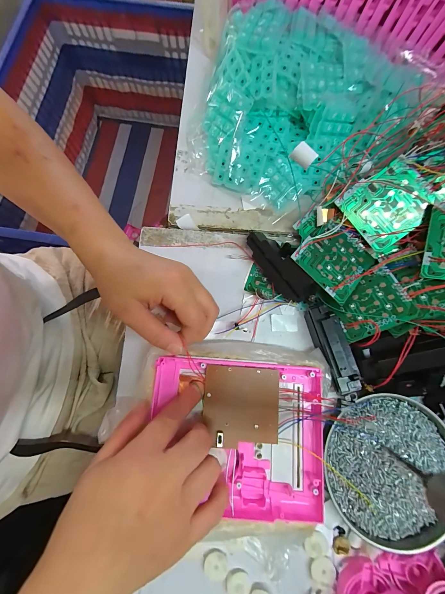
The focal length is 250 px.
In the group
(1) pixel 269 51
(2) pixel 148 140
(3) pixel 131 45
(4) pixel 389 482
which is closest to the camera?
(4) pixel 389 482

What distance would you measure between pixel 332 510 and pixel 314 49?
1.690 ft

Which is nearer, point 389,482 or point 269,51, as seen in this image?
point 389,482

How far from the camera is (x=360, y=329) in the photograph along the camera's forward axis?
0.866 feet

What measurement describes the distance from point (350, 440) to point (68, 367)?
34.2 cm

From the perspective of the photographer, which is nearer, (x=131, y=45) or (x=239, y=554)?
(x=239, y=554)

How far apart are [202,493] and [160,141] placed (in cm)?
136.3

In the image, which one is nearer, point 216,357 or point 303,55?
point 216,357

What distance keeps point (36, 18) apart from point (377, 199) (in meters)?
1.278

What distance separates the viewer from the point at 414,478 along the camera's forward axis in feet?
0.783

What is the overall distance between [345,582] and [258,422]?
17.0cm

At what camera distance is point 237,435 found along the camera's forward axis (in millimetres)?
240

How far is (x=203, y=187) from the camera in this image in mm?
337

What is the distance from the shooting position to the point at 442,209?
239 mm

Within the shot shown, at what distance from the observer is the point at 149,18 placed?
79.6 cm

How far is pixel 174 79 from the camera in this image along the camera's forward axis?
0.953 m

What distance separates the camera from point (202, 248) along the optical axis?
12.80 inches

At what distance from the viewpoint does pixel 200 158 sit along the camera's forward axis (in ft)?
1.079

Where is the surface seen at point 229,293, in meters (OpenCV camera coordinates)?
(0.008, -0.004, 0.307)

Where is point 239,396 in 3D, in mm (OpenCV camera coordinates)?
(17, 98, 250)

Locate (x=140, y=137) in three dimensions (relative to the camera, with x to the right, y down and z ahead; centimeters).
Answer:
(-38.7, -75.0, 119.1)

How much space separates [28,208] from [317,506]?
1.359ft

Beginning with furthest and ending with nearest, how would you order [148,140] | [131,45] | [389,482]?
[148,140] > [131,45] > [389,482]
